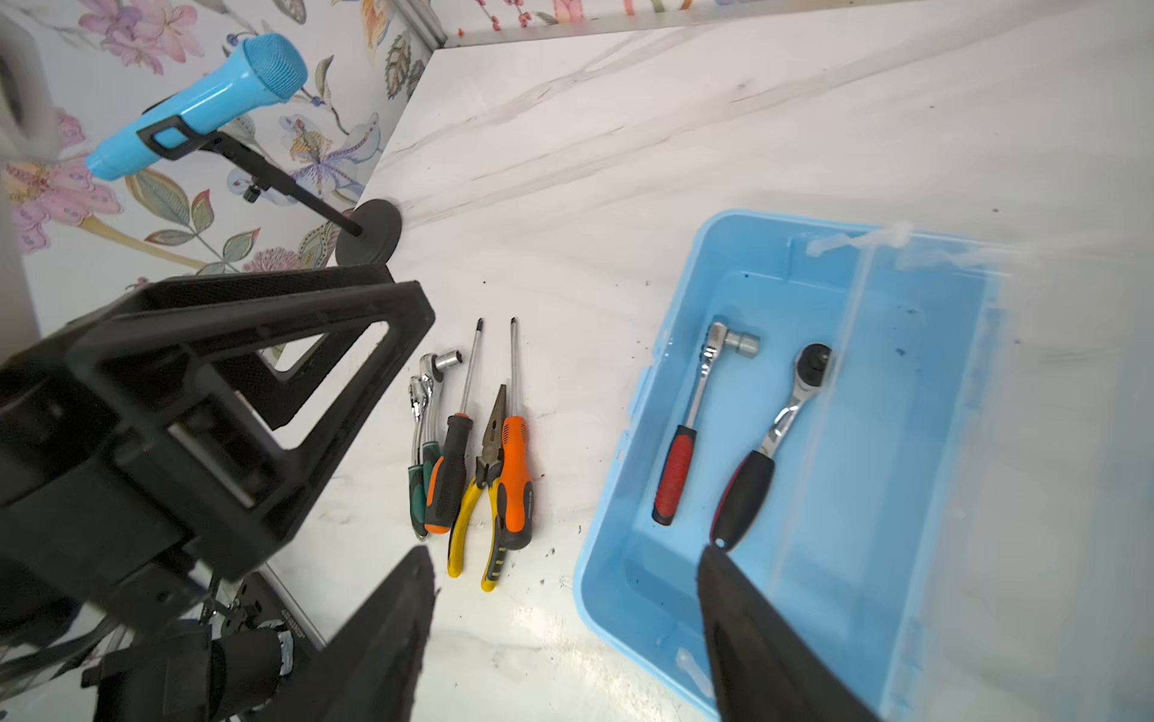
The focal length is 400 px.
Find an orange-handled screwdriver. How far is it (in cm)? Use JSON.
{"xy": [511, 492], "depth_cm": 33.1}
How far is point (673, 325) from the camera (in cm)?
27.0
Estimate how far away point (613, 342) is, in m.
0.36
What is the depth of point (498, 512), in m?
0.33
